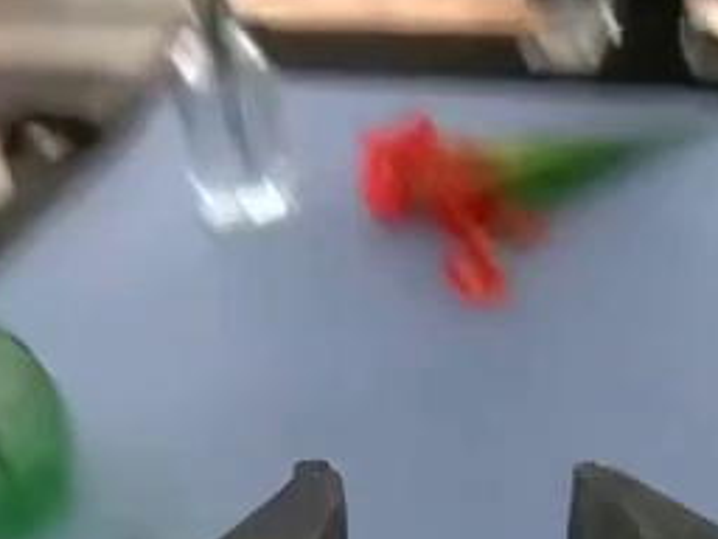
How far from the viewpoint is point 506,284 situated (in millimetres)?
483

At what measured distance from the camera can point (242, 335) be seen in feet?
1.560

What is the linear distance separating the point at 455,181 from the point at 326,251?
0.084 meters

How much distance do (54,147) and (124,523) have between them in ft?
1.173

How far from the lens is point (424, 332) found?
1.510 ft

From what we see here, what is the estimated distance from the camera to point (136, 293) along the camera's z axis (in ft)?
1.699

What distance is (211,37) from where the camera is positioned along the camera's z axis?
1.685 feet

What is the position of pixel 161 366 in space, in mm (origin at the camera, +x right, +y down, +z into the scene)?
(-100, 50, 461)

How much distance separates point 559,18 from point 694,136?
0.630ft

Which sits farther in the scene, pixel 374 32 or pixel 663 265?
pixel 374 32

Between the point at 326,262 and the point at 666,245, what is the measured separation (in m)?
0.188

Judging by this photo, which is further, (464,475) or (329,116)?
(329,116)

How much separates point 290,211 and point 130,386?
0.164 m

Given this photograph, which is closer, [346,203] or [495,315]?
[495,315]

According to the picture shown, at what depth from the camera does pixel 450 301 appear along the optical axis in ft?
1.567

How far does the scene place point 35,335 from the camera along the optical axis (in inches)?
19.51

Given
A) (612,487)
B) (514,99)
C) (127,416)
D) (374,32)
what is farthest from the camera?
(374,32)

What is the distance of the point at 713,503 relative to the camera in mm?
351

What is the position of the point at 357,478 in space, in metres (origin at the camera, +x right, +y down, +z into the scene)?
(-0.001, 0.090, 0.385)

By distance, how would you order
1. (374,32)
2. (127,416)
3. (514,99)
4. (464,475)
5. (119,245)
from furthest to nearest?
1. (374,32)
2. (514,99)
3. (119,245)
4. (127,416)
5. (464,475)

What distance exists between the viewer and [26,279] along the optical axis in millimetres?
541

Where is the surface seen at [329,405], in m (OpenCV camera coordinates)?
(-0.014, 0.064, 0.424)

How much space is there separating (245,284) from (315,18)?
373 mm
